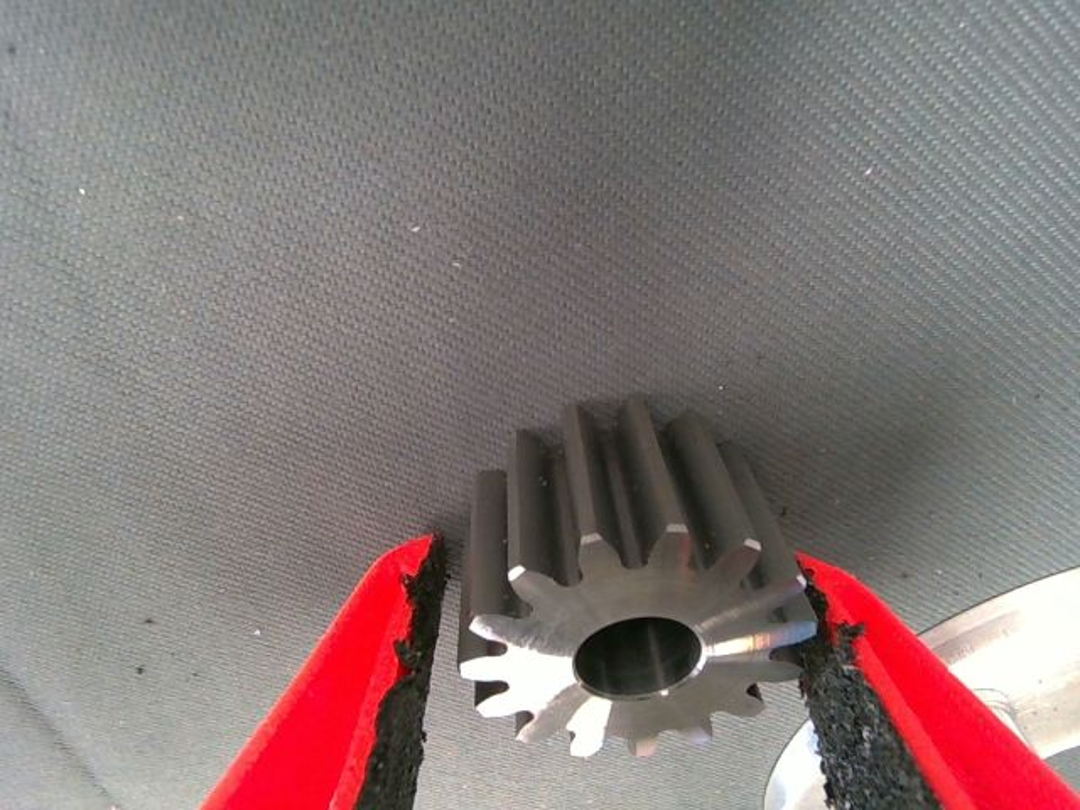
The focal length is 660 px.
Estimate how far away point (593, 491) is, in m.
0.072
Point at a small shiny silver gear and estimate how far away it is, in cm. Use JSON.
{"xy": [631, 589], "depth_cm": 6.9}
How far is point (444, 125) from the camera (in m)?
0.065
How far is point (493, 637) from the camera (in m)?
0.072
